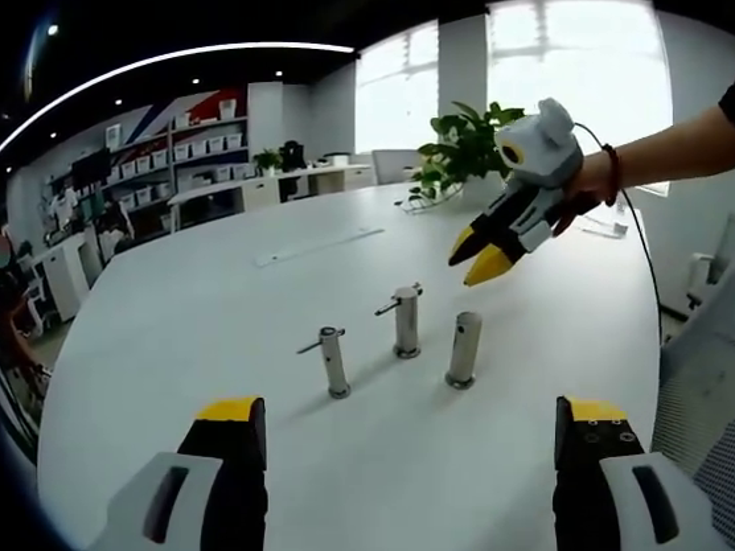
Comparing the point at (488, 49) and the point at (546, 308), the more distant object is the point at (488, 49).
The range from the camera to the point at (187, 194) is 9.2 feet.
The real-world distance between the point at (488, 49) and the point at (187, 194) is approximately 12.1 feet.
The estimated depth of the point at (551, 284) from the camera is 1.2 feet.
